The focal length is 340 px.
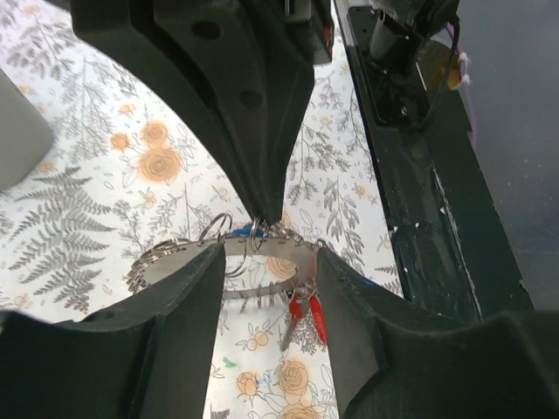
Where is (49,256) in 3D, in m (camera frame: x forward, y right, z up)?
(0.328, -0.216, -0.042)

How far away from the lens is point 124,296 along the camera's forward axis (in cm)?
31.6

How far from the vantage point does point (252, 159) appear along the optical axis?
145mm

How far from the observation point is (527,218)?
36.7 centimetres

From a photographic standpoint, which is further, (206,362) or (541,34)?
(541,34)

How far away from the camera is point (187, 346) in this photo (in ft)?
0.292

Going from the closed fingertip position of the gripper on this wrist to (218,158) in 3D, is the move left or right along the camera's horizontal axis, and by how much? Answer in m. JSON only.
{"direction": "left", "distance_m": 0.022}

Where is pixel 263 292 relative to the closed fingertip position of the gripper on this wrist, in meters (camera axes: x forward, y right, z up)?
(0.173, -0.007, -0.057)

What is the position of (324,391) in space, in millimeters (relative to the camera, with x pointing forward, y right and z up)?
(294, 45, -154)

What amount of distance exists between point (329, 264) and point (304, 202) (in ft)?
0.806

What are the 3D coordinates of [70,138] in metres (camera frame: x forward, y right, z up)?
(0.379, -0.226, 0.083)

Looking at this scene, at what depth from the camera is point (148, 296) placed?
0.089 m

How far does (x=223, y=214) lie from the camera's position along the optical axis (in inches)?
13.78

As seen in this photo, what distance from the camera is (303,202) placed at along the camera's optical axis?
362 mm

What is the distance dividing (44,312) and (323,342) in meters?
0.254

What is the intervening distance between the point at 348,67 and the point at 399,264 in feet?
0.844

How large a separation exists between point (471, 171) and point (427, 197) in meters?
0.066

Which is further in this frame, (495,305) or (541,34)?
(541,34)

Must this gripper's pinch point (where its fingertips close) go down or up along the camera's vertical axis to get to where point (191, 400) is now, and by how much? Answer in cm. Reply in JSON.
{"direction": "down", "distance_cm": 3.4}

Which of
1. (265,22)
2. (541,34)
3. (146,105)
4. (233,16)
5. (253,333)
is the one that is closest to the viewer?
(233,16)

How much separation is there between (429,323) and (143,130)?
383 mm

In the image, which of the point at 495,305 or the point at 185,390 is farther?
the point at 495,305

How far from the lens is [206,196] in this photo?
35.9 centimetres

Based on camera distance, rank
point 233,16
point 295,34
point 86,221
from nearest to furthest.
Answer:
point 233,16 → point 295,34 → point 86,221

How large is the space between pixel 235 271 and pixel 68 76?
32.0cm

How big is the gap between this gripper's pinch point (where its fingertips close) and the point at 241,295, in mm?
183

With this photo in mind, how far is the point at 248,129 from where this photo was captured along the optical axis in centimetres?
13.3
